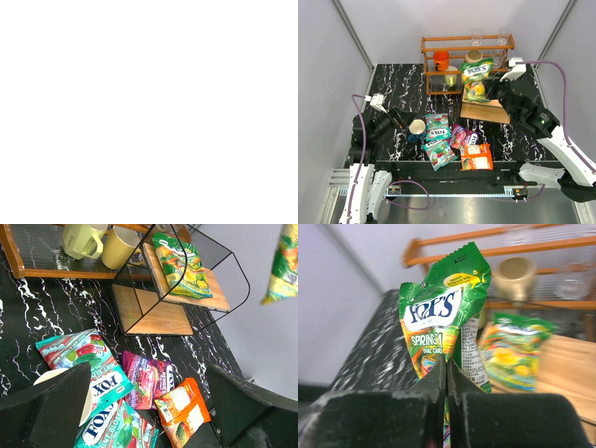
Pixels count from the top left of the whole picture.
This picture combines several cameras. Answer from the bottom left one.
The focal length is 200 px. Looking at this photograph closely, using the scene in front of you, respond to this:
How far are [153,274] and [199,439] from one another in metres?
0.434

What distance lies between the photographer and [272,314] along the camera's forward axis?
76.2 centimetres

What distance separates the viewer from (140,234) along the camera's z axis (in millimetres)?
560

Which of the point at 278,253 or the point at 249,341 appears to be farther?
the point at 249,341

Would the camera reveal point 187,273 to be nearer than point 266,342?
Yes

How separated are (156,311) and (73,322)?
26.9 cm

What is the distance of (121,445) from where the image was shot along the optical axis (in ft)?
1.159

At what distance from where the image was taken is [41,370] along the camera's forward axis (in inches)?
14.25

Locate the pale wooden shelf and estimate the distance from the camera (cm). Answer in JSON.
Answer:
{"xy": [161, 320], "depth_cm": 61.8}

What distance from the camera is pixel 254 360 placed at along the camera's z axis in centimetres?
83.4

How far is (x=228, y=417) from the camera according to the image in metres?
0.106

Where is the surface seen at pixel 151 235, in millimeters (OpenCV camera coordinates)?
(6, -226, 452)

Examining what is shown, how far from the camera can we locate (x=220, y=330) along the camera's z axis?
2.837 feet

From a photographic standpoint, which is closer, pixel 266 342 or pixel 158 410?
pixel 158 410

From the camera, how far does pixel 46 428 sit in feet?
0.271

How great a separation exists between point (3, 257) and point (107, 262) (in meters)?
0.241

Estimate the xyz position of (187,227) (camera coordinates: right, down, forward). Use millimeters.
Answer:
(89, -252, 462)

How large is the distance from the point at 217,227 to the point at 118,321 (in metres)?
0.663
